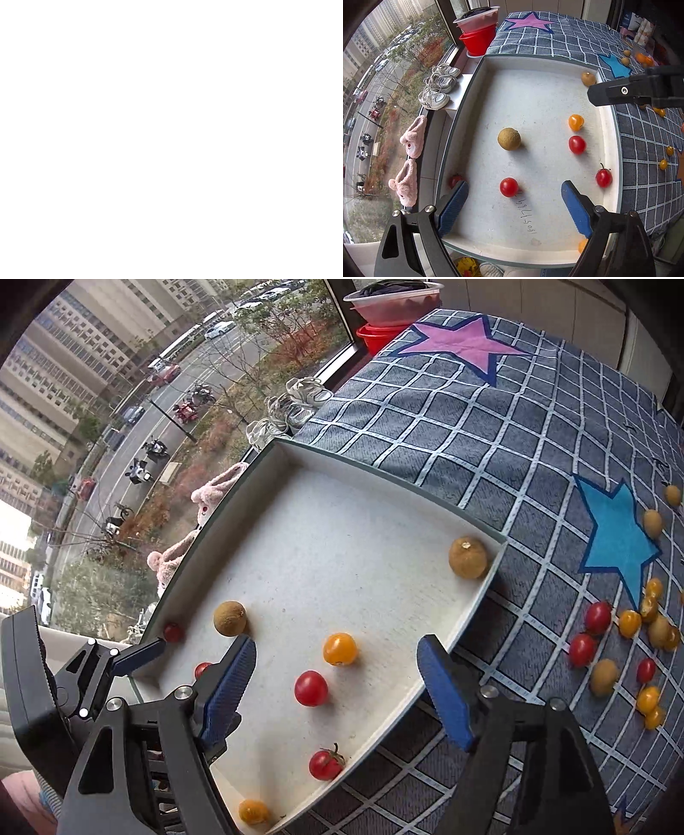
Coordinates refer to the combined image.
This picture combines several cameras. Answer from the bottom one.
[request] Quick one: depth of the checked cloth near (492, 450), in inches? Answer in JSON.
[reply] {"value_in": 7.0}
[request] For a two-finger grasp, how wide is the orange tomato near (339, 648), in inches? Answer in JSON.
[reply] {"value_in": 0.9}
